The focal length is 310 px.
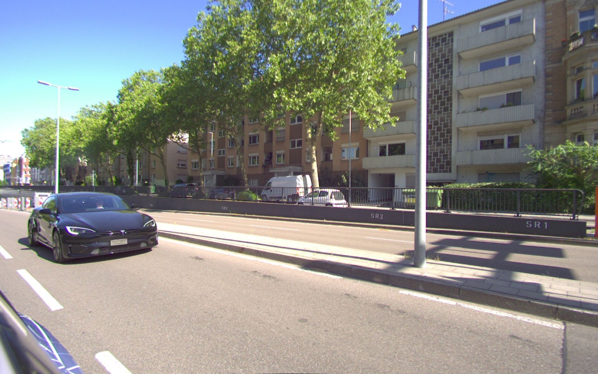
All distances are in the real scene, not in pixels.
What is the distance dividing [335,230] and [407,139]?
1683cm

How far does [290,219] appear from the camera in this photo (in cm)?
1792

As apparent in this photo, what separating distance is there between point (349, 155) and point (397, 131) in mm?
6358

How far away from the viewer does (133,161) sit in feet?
181

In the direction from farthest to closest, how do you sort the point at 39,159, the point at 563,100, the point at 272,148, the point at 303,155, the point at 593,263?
the point at 39,159 → the point at 272,148 → the point at 303,155 → the point at 563,100 → the point at 593,263

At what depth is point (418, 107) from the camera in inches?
202

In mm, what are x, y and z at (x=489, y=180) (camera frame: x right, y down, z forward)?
(14504, -377, 23052)

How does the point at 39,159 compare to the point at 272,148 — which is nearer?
the point at 272,148

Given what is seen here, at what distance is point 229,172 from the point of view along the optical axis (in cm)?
4442

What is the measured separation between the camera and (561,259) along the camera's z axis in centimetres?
719

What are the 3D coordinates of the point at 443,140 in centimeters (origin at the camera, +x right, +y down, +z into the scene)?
(1202, -357, 2514)

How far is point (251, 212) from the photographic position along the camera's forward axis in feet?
67.5

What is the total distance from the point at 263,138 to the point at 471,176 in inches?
956

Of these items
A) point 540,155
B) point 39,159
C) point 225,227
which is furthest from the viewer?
point 39,159

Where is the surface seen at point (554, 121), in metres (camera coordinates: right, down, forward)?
(17.03, -4.13, 20.35)

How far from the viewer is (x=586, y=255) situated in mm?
7778

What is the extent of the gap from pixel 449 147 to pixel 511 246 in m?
17.4

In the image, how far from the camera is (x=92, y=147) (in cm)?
4874

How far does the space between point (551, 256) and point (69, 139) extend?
6658cm

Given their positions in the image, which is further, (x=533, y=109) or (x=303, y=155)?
(x=303, y=155)

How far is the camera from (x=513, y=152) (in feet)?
68.4

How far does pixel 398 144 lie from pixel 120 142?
34557 mm

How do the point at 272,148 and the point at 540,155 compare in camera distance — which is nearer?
the point at 540,155
